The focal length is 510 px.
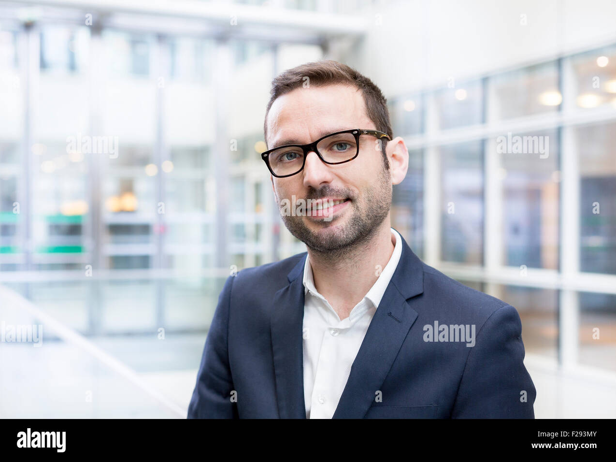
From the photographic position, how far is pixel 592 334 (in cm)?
416

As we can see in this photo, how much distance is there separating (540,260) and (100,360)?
3.87 m

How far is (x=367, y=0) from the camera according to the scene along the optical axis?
4505 mm

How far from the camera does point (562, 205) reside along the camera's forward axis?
4380mm

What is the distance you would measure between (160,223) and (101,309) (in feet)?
4.69

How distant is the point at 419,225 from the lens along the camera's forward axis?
5503 millimetres

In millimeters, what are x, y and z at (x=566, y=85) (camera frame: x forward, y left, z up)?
(4196, -2109, 1186)

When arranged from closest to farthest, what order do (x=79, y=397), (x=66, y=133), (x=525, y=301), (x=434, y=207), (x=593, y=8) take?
1. (x=79, y=397)
2. (x=593, y=8)
3. (x=525, y=301)
4. (x=434, y=207)
5. (x=66, y=133)

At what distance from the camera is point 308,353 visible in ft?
3.98

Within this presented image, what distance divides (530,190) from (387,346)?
13.2ft

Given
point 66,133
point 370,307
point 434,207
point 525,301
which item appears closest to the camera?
point 370,307

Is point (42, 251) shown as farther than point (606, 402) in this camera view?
Yes

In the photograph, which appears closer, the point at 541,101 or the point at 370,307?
the point at 370,307

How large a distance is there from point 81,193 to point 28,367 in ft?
11.2

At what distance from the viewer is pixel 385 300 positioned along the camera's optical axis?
115 centimetres

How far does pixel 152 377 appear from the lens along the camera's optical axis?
4762 millimetres

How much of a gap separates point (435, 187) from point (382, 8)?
207 cm

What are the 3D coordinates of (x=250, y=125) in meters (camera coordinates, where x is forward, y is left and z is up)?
(6.69, 0.75, 1.37)

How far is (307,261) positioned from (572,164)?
3762 mm

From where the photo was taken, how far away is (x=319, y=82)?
1.17m

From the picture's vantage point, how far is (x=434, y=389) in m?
1.05

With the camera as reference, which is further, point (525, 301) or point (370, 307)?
point (525, 301)

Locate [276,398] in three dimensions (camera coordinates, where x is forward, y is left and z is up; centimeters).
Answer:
(117, 7, -38)
